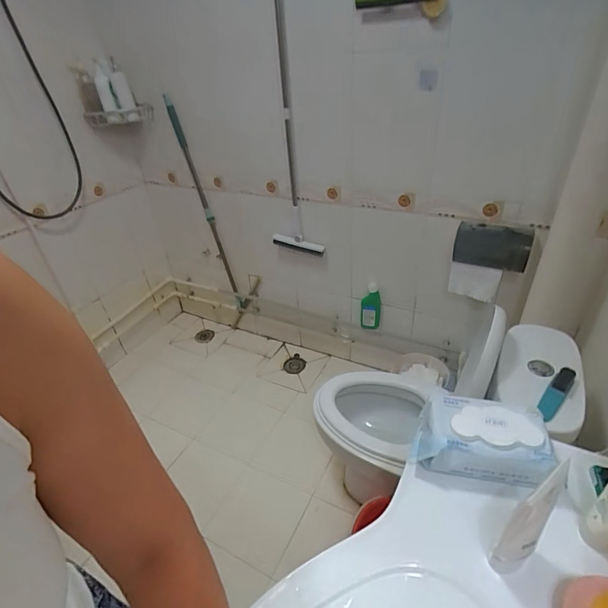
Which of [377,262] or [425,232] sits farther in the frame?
[377,262]

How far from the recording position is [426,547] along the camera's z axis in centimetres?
49.6

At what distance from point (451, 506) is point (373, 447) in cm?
63.1

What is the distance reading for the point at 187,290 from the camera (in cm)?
242.6

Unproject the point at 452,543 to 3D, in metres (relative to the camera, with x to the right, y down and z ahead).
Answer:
(0.197, 0.318, 0.496)

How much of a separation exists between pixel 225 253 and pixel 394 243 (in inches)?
38.92

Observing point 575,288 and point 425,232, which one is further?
point 425,232

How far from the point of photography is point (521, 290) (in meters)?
1.331

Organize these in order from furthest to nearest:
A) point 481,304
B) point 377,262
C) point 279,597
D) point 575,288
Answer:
point 377,262
point 481,304
point 575,288
point 279,597

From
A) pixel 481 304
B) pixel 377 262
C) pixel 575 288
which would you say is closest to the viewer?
pixel 575 288

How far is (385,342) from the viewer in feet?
6.199

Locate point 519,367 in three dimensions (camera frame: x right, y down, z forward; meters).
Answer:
(0.546, 0.161, 0.948)

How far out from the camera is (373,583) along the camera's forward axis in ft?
1.536

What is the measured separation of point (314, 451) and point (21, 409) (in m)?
1.538

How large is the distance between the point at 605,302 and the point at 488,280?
35.9 cm

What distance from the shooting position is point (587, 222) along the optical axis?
3.716 feet

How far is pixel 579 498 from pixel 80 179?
7.028 feet

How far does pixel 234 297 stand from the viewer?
7.497 ft

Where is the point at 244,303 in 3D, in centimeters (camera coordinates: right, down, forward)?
(-36.4, -0.2, 227.4)

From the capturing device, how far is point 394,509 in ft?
1.755

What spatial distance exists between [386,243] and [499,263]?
0.501 m

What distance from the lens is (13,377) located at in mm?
205

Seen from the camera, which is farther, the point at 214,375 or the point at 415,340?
the point at 214,375
